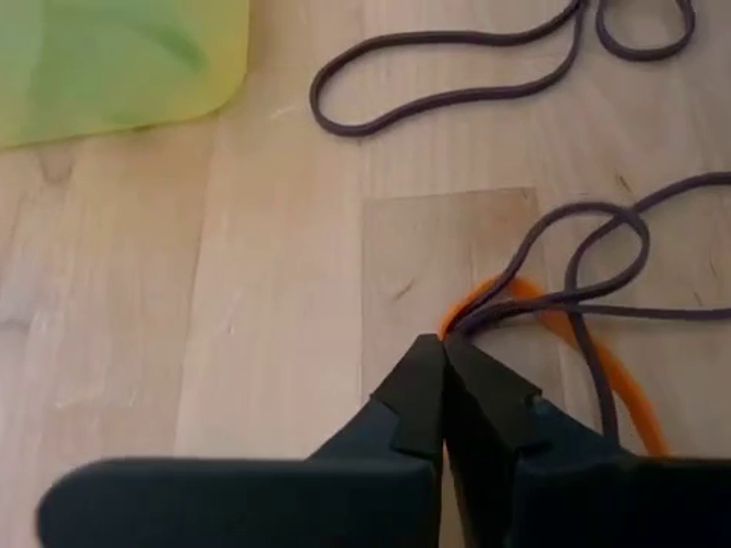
[request] What depth does the camera see pixel (462, 26) at? [inches] Tell me briefly.
[reply] Estimated at 6.1 inches.
[request] Guess how far pixel (124, 113) is from the lens. [inches] Answer in a sentence.
[reply] The depth is 6.1 inches.
[request] Which has the lower depth value, pixel (82, 233) or pixel (422, 314)? Answer in a sentence.
[reply] It's pixel (422, 314).
[request] What's the distance to pixel (195, 372) from the camera position? [inches] Tell me briefly.
[reply] About 5.0 inches from the camera.
[request] Which is more close to camera, pixel (168, 280) or pixel (541, 344)? Answer in a sentence.
[reply] That's pixel (541, 344).
